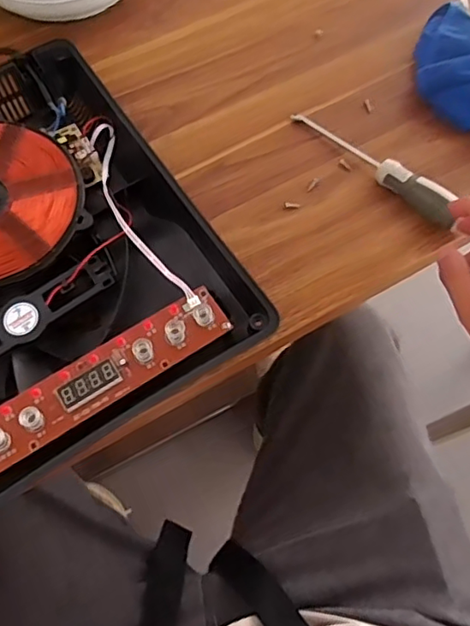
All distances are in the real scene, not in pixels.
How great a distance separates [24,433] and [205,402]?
2.653 feet

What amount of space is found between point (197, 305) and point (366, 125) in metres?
0.277

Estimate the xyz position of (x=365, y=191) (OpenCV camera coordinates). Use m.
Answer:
(0.115, -0.108, 0.500)

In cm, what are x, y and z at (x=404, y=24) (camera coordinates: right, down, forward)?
(18.2, -31.2, 59.8)

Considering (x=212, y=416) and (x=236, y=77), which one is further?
(x=212, y=416)

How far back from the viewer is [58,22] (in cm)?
56.9

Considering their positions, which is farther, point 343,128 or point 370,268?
point 343,128

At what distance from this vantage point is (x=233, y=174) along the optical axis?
0.513 m

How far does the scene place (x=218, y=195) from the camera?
0.506 m

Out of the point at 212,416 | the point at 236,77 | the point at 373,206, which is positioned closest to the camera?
the point at 373,206

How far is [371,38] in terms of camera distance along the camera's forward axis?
1.933ft

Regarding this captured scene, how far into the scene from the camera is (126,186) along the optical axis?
470mm

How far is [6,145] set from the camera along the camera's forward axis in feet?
1.468

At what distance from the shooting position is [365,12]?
59.9 centimetres

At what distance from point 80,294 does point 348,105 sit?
32.0 cm

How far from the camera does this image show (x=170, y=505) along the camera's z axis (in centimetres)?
112.3

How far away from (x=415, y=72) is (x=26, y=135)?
384 millimetres

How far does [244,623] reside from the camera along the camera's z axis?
0.470m

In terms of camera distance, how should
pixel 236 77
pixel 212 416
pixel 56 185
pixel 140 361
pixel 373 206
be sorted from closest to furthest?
pixel 140 361 → pixel 56 185 → pixel 373 206 → pixel 236 77 → pixel 212 416

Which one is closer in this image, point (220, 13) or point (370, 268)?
point (370, 268)

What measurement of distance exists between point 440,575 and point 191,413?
69.1 centimetres

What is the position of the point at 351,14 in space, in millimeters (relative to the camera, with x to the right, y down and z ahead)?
(126, -326, 596)

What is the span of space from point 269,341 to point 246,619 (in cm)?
22.5
